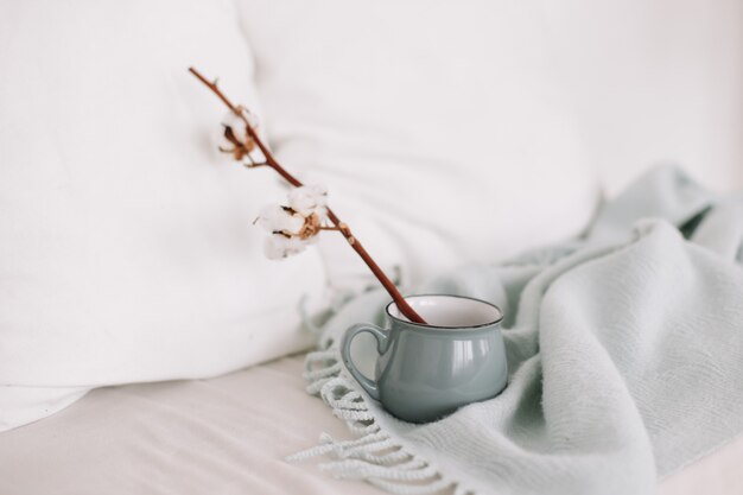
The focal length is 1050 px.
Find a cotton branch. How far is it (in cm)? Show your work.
Position in the image: (331, 215)
Opposite edges: (191, 68), (421, 322)
Apparent span = sqrt((421 - 191)^2 + (322 - 68)^2) = 343 px
Actual span ≈ 25.2 cm
Distance from the camera = focal length * actual span / apparent span = 1050 * 25.2 / 343 = 77.1 cm
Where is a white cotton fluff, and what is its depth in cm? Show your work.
Position in the image: (280, 220)
Opposite edges: (259, 215), (303, 226)
Apparent span = sqrt((303 - 259)^2 + (226 - 215)^2) = 45 px
Actual span ≈ 3.3 cm
Distance from the camera = focal length * actual span / apparent span = 1050 * 3.3 / 45 = 77.0 cm
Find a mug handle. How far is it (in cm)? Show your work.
Position in the image: (348, 353)
Opposite edges: (363, 323), (372, 398)
Apparent span = sqrt((372 - 363)^2 + (398 - 323)^2) = 76 px
Actual span ≈ 5.6 cm
Distance from the camera = focal length * actual span / apparent span = 1050 * 5.6 / 76 = 77.4 cm
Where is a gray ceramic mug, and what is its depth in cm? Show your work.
Position in the image: (434, 357)
Opposite edges: (354, 376), (502, 340)
Apparent span = sqrt((502 - 354)^2 + (376 - 340)^2) = 152 px
Actual span ≈ 11.1 cm
Distance from the camera = focal length * actual span / apparent span = 1050 * 11.1 / 152 = 76.7 cm
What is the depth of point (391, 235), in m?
1.01
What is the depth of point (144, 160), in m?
0.83
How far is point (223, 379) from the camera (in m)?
0.88
